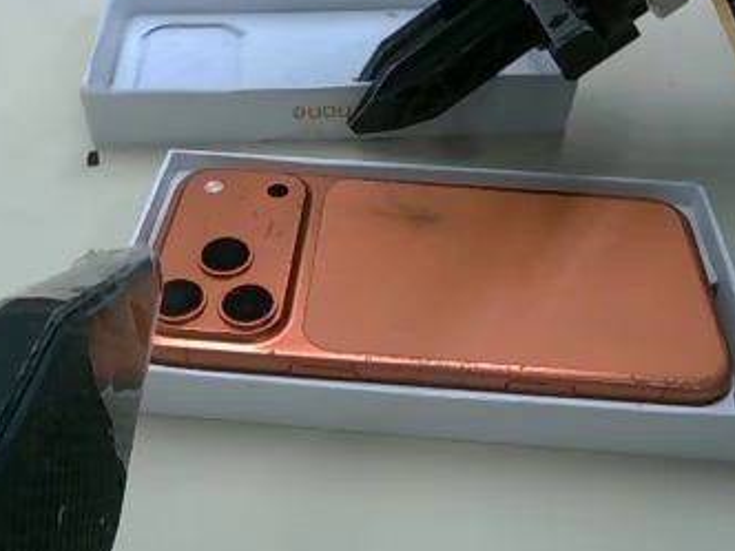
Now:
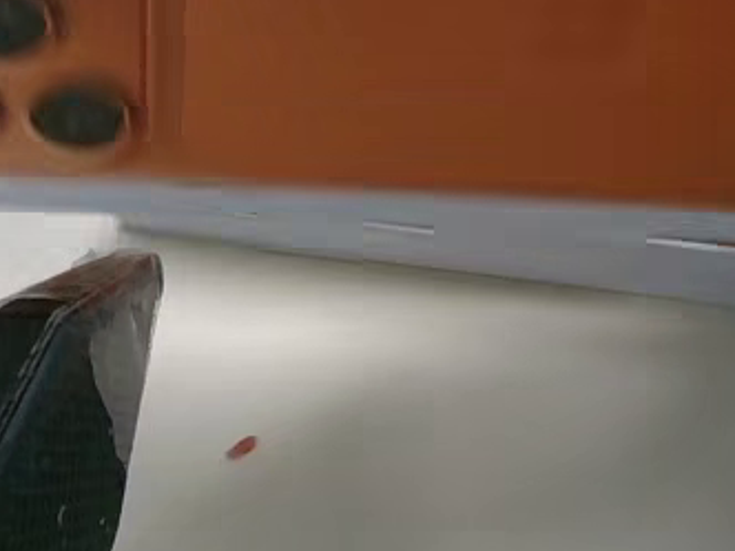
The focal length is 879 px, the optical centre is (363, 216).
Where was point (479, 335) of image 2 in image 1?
[446, 490]
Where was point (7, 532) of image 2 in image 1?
on the gripper
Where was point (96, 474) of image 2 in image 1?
on the gripper
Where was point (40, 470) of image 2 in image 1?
on the gripper
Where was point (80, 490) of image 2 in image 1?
on the gripper
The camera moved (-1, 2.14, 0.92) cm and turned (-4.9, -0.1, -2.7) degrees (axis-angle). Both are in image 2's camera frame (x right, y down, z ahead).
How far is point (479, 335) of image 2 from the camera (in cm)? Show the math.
In image 1: (446, 490)
Lens distortion: small
With the camera's turn undone = (446, 490) rotated by (4.9, 0.1, 2.7) degrees = (435, 413)
Shift in y = 413 − 335 = 78 px
Pixels from centre = 413 − 216 = 197 px
Depth = (focal length × move down − pixels from centre × move ahead) ÷ shift = (879 × 2.14 − 197 × 0.92) ÷ 78 = (1881.06 − 181.24) ÷ 78 = 1699.82 ÷ 78 = 21.8 cm
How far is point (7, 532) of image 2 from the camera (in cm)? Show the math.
In image 1: it moves with the camera, so can't triangulate
Estimated depth ≈ 6.2 cm
